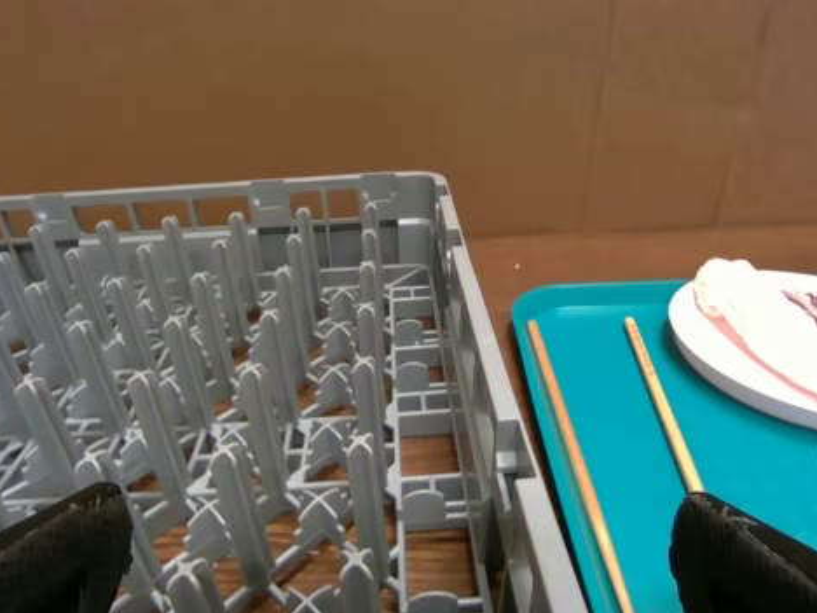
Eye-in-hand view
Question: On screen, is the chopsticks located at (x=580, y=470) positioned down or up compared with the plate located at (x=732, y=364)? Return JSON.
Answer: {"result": "down"}

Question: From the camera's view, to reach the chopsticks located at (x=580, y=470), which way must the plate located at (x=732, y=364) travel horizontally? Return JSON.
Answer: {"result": "left"}

